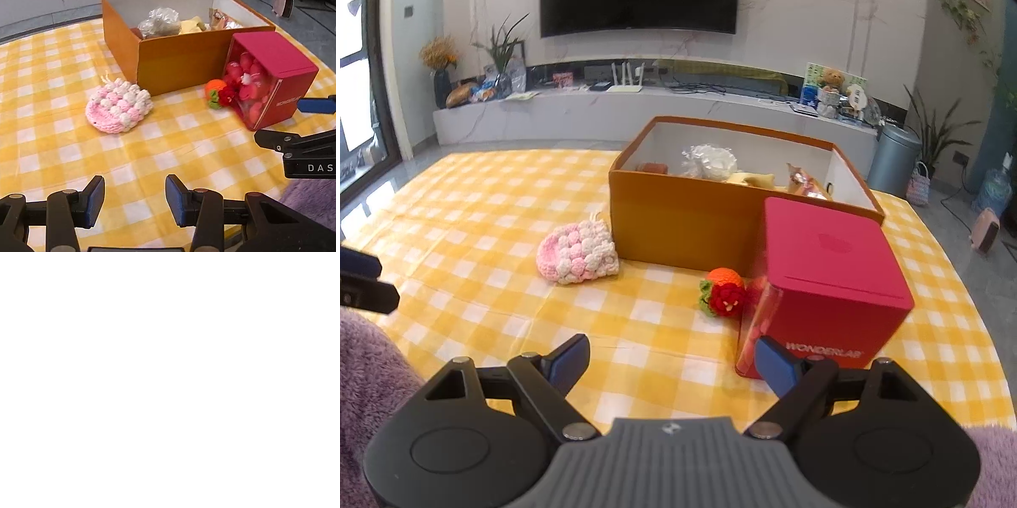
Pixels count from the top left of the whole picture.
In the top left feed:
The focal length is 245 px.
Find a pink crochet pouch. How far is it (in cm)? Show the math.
Position in the image: (119, 110)
Opposite edges: (98, 129), (137, 85)
Size in the image = √((137 − 98)² + (129 − 85)²) = 59 px
True size ≈ 9.1 cm
Depth = focal length × true size / size in the image = 245 × 9.1 / 59 = 37.8 cm
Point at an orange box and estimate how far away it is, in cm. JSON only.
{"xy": [177, 64], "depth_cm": 37.4}
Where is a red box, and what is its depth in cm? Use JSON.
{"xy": [282, 87], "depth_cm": 30.0}
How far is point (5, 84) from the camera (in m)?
0.434
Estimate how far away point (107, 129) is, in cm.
34.3
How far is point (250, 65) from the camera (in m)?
0.355
